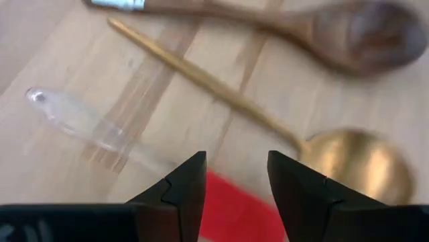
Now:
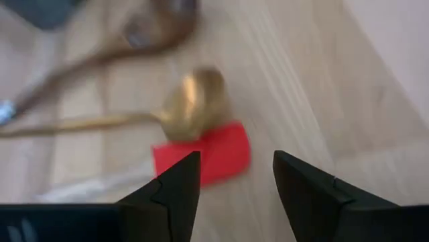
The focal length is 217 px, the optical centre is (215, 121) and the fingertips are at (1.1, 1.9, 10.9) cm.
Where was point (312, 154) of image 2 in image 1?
out of view
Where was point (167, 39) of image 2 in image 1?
[348, 66]
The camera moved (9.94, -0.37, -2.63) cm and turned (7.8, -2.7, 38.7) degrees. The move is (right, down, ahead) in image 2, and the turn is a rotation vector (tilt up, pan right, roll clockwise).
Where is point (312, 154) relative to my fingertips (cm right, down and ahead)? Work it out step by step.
Same point in image 1: out of view, so can't triangulate
Depth ≈ 12.1 cm
Right of the camera = (x - centre x) * depth / focal length = (312 - 215) * 12.1 / 217 = 5.4 cm
Down from the camera = (y - centre y) * depth / focal length = (154 - 121) * 12.1 / 217 = 1.8 cm
From the fingertips = (right, down, depth) - fingertips = (5.4, 1.8, 12.1) - (1.1, 1.9, 10.9) = (4.3, -0.1, 1.2) cm
Is that point where the fingertips would close? maybe
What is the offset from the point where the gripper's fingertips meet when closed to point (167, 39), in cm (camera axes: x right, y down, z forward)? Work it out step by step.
Same point in image 1: (348, 66)
Lens distortion: small
Corrected for the turn = (348, 66) rotated by (-7.8, 2.7, -38.7) degrees = (301, 22)
Disparity in x = 301 - 167 = 134 px
Pixels from centre = 301 - 215 = 86 px
Depth = (focal length * move right - pixels from centre * move ahead) / disparity = (217 * 9.94 - 86 * (-2.63)) / 134 = (2156.98 - (-226.18)) / 134 = 2383.16 / 134 = 17.8 cm
Right of the camera = (x - centre x) * depth / focal length = (167 - 215) * 17.8 / 217 = -3.9 cm
Down from the camera = (y - centre y) * depth / focal length = (39 - 121) * 17.8 / 217 = -6.7 cm
From the fingertips = (right, down, depth) - fingertips = (-3.9, -6.7, 17.8) - (1.1, 1.9, 10.9) = (-5.0, -8.6, 6.9) cm
Is that point where the fingertips would close? no
